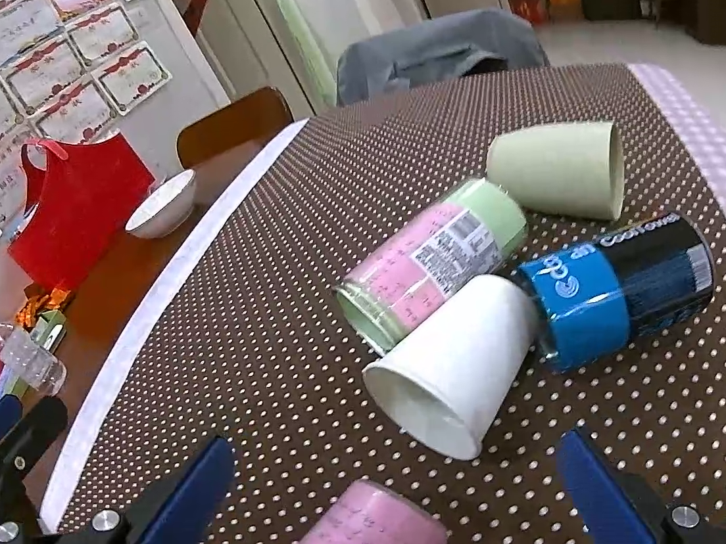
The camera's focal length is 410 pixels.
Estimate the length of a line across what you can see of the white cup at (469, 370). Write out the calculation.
Real size ≈ 6.0 cm
Endpoints: (426, 318), (499, 407)
Apparent size = √((499 - 426)² + (407 - 318)²) = 115 px
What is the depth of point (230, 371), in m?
0.340
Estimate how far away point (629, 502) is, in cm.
7.2
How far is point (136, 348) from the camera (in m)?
0.431
